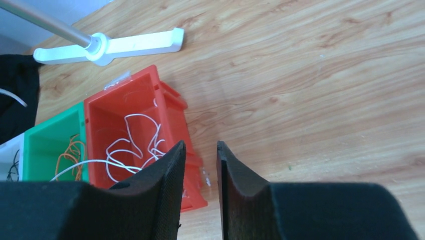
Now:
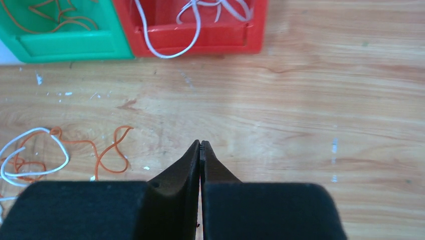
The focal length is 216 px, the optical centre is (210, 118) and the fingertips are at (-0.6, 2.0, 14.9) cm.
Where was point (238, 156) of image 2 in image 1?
out of view
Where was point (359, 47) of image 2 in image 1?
[286, 171]
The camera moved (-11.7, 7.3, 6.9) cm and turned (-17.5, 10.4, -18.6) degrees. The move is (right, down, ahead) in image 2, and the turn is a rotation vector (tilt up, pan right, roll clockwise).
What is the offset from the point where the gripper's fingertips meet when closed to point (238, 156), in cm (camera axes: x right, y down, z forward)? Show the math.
Same point in image 1: out of view, so can't triangulate
Depth by eye ~ 21.8 cm
Right of the camera = (x - centre x) * depth / focal length = (238 - 210) * 21.8 / 216 = 2.8 cm
Down from the camera = (y - centre y) * depth / focal length = (156 - 118) * 21.8 / 216 = 3.8 cm
Offset = (right, down, depth) - fingertips = (2.8, 3.8, 21.8) - (-0.6, 2.0, 14.9) = (3.4, 1.8, 6.9) cm
Between the fingers? no
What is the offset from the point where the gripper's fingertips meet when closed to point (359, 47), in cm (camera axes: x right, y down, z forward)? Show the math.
Same point in image 1: (286, 171)
Lens distortion: small
Without the rotation = (286, 171) rotated by (17.5, -10.4, 18.6) degrees = (234, 118)
Parallax in x = 234 - 359 = -125 px
Pixels from centre = 234 - 210 = 24 px
Depth = (focal length * move right - pixels from centre * move ahead) / parallax = (216 * (-11.7) - 24 * 6.9) / (-125) = (-2527.2 - 165.6) / (-125) = -2692.8 / (-125) = 21.5 cm
Right of the camera ~ 14.9 cm
Down from the camera ~ -7.3 cm
Offset = (right, down, depth) - fingertips = (14.9, -7.3, 21.5) - (-0.6, 2.0, 14.9) = (15.5, -9.3, 6.6) cm
Between the fingers? no
